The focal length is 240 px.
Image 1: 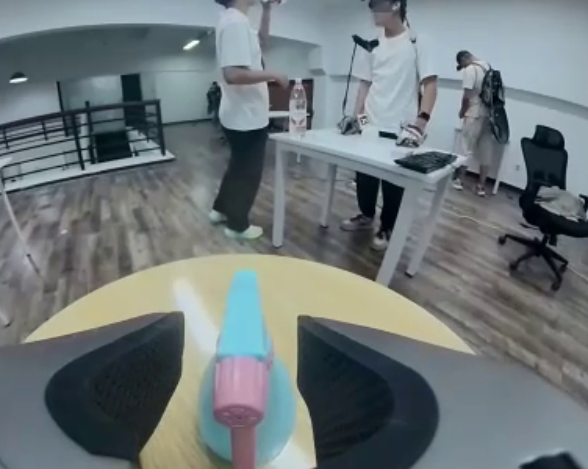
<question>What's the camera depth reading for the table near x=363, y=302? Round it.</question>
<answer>0.4 m</answer>
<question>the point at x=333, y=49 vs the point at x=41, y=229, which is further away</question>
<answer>the point at x=333, y=49</answer>
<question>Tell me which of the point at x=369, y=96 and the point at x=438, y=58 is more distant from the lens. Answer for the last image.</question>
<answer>the point at x=438, y=58</answer>
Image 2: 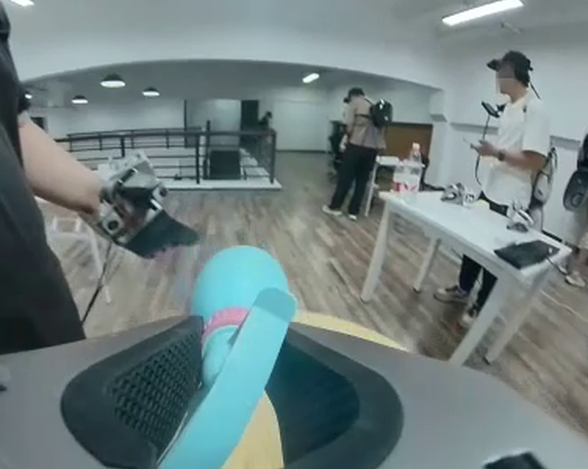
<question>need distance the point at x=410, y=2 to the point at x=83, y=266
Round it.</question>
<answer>6.3 m</answer>
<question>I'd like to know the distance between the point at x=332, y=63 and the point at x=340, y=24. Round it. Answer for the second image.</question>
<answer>0.8 m</answer>
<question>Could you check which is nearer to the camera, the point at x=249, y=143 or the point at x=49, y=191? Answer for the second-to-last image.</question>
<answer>the point at x=249, y=143</answer>
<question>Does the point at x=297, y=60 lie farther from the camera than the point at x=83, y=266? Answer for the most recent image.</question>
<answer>yes</answer>
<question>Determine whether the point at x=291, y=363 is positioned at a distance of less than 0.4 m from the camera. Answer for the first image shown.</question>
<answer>yes</answer>
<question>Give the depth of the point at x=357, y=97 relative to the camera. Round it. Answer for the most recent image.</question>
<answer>2.9 m</answer>
